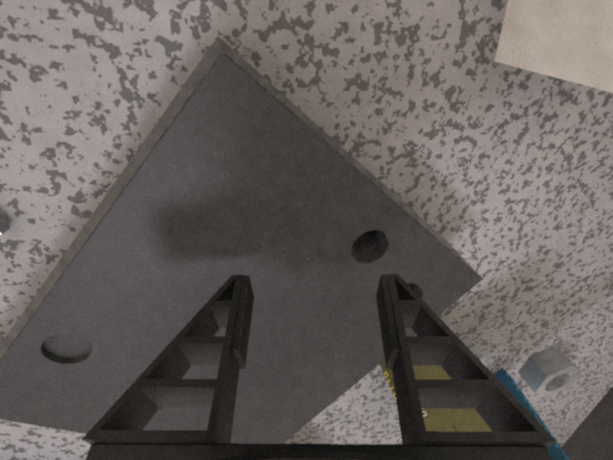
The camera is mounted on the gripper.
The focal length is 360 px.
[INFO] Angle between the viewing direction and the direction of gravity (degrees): 36 degrees
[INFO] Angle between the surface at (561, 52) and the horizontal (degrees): 90 degrees
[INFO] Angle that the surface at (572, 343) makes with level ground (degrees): 0 degrees
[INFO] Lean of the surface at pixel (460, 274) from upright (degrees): 90 degrees
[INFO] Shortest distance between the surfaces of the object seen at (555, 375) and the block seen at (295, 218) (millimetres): 182 mm
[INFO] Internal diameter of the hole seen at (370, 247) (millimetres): 17 mm
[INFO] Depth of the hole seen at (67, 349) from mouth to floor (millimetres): 3 mm
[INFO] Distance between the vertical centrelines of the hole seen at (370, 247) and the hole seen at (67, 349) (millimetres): 129 mm
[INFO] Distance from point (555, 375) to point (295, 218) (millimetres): 294 mm
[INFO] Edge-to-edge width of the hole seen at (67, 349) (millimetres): 18 mm
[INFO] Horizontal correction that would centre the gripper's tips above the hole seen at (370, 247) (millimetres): 30 mm
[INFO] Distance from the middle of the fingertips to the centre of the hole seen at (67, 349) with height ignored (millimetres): 101 mm
